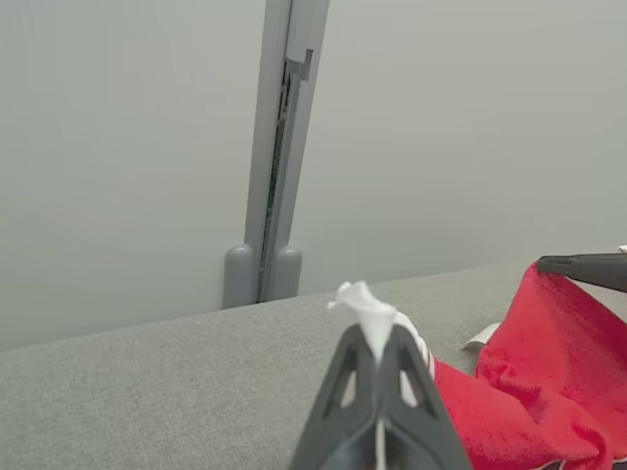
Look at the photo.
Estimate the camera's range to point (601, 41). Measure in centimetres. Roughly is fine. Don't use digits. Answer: seventy-six centimetres
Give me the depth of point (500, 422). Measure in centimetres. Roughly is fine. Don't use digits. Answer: twenty-seven centimetres
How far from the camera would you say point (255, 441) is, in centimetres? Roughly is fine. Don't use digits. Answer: twenty-nine centimetres
